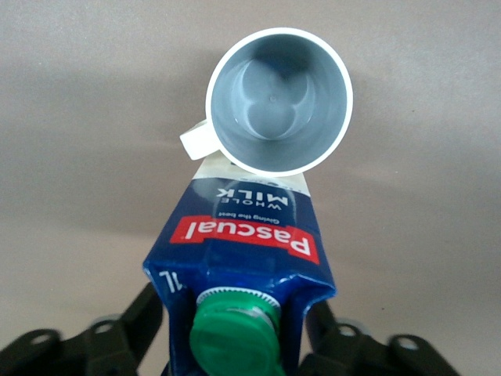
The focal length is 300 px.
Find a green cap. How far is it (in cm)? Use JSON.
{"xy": [236, 332], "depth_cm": 10.4}
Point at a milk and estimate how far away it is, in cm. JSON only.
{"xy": [242, 267], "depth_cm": 11.1}
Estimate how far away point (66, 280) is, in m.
0.333
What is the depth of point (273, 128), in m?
0.270
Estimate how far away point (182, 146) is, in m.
0.278
